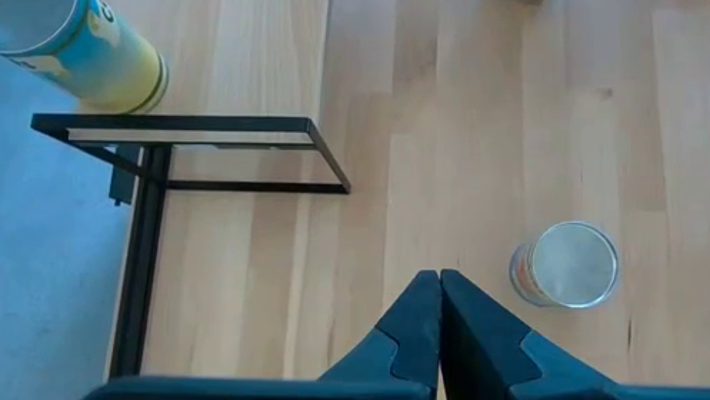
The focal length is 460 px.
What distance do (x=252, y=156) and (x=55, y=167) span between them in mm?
1331

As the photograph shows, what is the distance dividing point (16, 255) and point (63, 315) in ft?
0.838

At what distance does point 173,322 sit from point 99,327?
3.626 ft

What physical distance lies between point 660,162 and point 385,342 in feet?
1.620

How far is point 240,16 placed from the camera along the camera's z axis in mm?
383

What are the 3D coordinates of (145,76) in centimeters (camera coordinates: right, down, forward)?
(-15.3, -9.1, 35.3)

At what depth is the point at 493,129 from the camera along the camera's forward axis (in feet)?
1.581

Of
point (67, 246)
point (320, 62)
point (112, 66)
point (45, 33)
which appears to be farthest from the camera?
point (67, 246)

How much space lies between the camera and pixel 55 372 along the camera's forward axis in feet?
4.572

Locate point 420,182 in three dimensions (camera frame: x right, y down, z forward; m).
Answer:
(0.069, -0.019, 0.481)

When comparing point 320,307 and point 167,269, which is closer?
point 320,307

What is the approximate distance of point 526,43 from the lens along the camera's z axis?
49.8 centimetres

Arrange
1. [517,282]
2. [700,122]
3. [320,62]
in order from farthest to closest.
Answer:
[700,122] → [517,282] → [320,62]

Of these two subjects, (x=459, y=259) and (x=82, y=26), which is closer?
(x=82, y=26)

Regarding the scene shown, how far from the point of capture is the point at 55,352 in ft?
4.616

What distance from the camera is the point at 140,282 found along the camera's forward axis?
486mm

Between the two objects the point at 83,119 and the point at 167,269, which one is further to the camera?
the point at 167,269

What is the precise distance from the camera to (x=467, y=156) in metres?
0.479

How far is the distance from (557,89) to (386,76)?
0.186m

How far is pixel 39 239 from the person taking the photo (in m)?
1.496

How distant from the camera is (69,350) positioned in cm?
140.2

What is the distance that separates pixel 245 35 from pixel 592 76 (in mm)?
356

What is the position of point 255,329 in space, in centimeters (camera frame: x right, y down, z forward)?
(-10.0, 13.0, 47.2)
